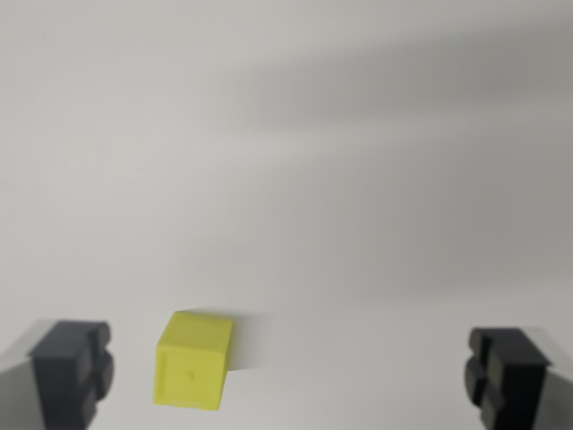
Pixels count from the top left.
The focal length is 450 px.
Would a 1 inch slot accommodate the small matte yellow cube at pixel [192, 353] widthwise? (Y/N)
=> N
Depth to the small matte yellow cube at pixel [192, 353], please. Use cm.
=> Roughly 35.3 centimeters.
